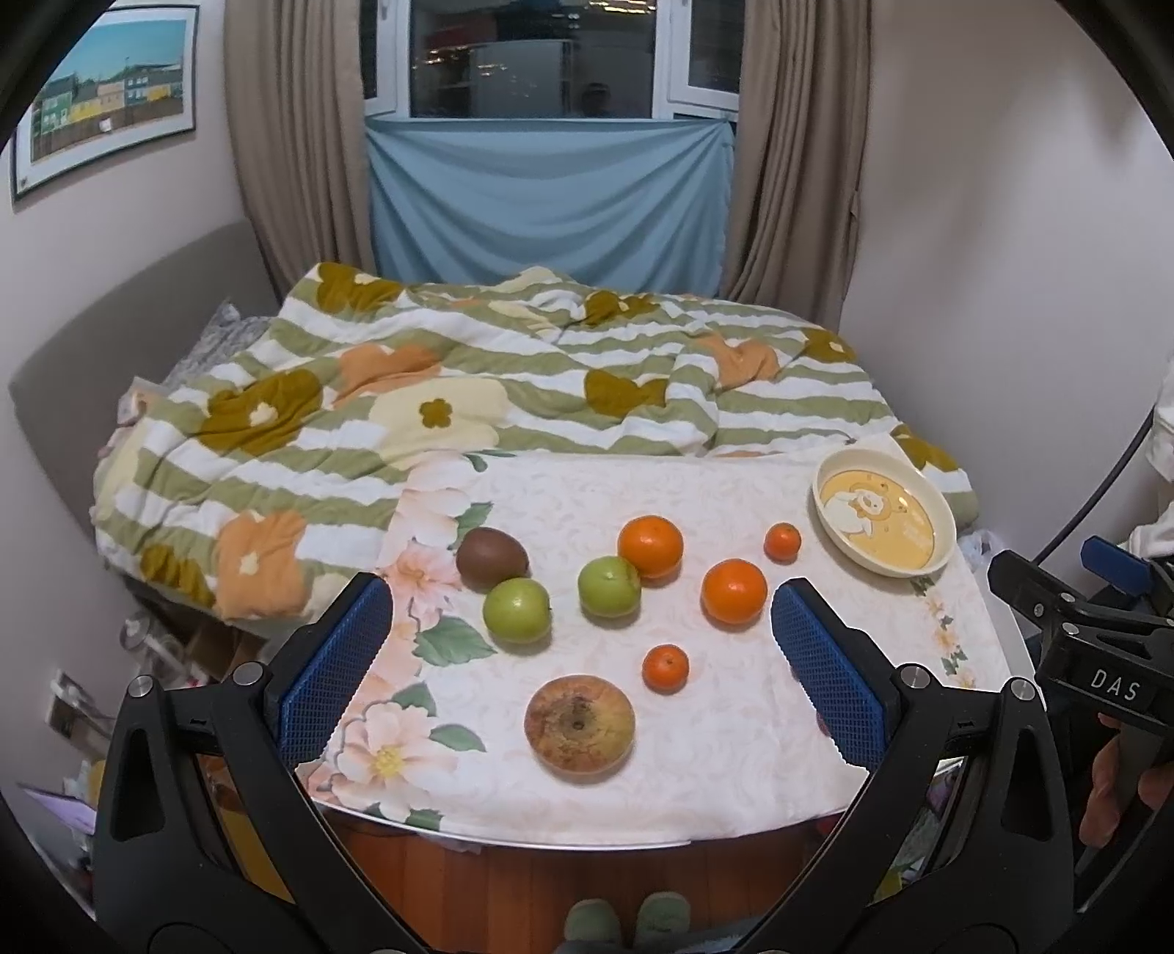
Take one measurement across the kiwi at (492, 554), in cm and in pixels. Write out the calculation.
True size ≈ 6.0 cm
Endpoints: (457, 568), (521, 544)
Size in pixels = √((521 - 457)² + (568 - 544)²) = 68 px
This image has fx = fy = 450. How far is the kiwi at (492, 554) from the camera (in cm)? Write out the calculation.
Depth = focal length · true size / size in pixels = 450 · 6.0 / 68 = 39.7 cm
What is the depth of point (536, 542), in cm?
42.7
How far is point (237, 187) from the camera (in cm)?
103.7
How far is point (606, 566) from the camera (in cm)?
35.4
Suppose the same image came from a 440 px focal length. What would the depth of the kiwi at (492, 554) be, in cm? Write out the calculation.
Depth = focal length · true size / size in pixels = 440 · 6.0 / 68 = 38.8 cm
